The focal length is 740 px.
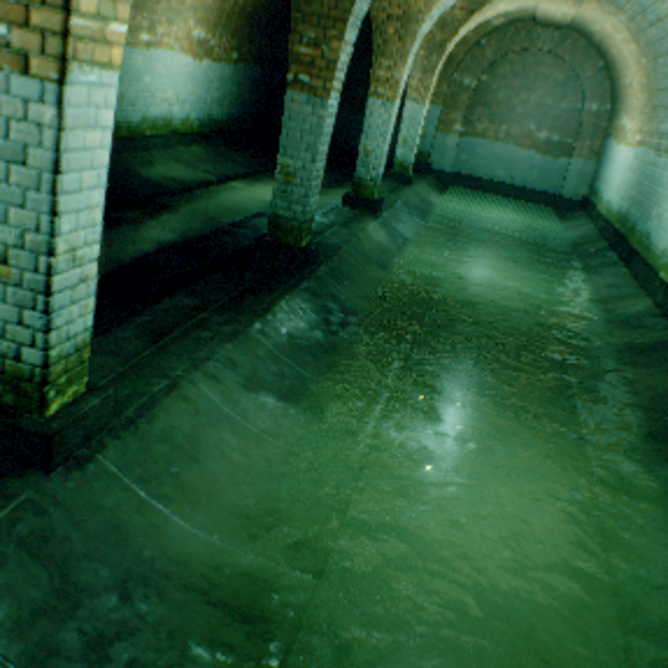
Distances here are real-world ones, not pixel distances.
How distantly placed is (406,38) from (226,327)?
7790mm

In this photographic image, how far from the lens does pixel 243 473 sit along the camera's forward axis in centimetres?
452

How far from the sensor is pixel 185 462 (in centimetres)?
430

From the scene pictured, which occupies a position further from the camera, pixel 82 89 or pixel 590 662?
pixel 590 662

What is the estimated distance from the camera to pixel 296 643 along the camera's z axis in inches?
138

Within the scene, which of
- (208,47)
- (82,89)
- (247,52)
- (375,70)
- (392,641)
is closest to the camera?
(82,89)

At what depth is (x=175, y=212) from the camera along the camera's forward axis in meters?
12.3

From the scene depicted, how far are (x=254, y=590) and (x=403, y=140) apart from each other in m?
15.1

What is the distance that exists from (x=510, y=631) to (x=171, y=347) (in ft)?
9.93

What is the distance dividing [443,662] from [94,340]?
322 cm

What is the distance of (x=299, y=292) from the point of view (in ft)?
24.9

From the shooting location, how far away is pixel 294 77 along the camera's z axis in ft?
25.6

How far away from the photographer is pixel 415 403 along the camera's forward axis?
6.61 metres

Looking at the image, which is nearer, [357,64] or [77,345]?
[77,345]

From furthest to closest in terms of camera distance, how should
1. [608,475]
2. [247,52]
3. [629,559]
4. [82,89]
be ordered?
[247,52], [608,475], [629,559], [82,89]

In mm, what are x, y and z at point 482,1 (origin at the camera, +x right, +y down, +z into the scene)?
(2995, -6682, 15525)

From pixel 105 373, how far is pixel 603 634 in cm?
337

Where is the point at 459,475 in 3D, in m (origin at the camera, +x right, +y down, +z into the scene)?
(0.92, 1.06, 5.47)

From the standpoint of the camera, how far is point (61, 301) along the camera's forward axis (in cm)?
352

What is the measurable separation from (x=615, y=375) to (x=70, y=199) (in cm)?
630

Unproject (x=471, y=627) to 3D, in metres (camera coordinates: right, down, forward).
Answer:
(0.72, 1.56, 3.87)

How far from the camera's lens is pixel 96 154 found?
3.51m

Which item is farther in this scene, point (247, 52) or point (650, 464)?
point (247, 52)
